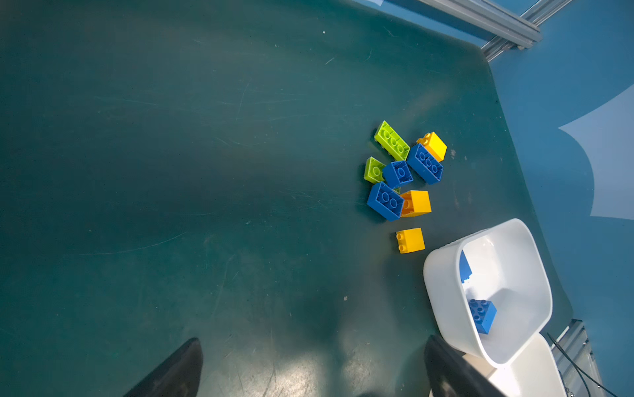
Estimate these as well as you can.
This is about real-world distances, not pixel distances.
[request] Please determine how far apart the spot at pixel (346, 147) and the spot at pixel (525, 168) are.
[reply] Approximately 59 centimeters
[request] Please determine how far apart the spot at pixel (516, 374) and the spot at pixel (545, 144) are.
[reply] Approximately 52 centimeters
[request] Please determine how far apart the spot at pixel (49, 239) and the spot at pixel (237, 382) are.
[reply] Approximately 19 centimeters
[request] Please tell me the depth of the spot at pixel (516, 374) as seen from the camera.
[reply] Approximately 38 centimeters
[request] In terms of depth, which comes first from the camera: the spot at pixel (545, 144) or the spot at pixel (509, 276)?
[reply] The spot at pixel (509, 276)
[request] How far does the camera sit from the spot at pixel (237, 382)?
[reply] Approximately 21 centimeters
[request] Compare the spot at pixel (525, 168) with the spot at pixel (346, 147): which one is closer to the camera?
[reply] The spot at pixel (346, 147)
